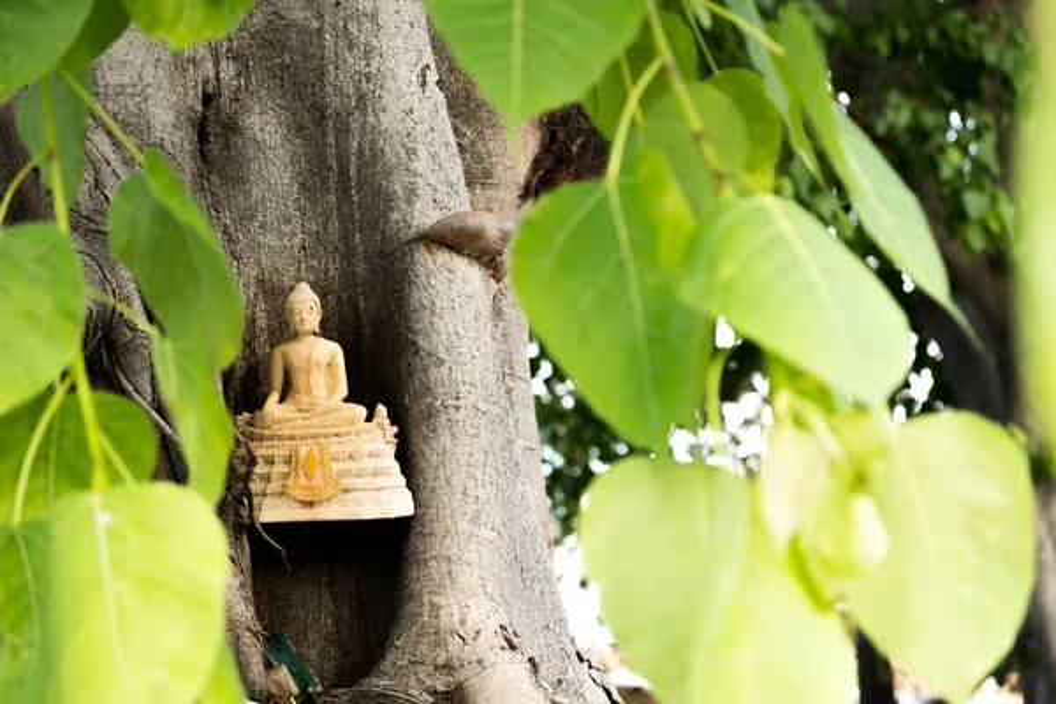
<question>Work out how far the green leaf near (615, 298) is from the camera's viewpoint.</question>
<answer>approximately 3.4 feet</answer>
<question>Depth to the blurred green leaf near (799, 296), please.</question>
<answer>approximately 3.2 feet</answer>
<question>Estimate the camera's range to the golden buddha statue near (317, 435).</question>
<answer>approximately 8.7 feet</answer>
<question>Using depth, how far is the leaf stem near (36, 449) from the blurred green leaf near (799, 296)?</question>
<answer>approximately 1.3 feet</answer>
